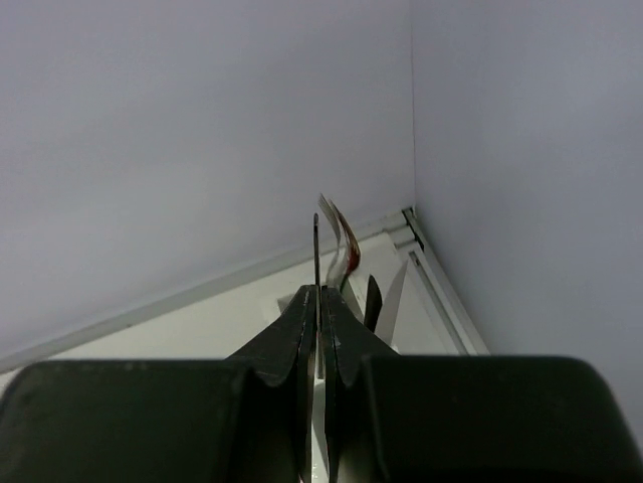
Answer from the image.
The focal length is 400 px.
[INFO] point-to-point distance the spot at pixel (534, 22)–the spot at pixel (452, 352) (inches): 14.3
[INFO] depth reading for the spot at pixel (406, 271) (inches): 21.3
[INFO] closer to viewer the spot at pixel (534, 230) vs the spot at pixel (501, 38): spot at pixel (501, 38)
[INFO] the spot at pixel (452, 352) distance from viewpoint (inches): 18.6
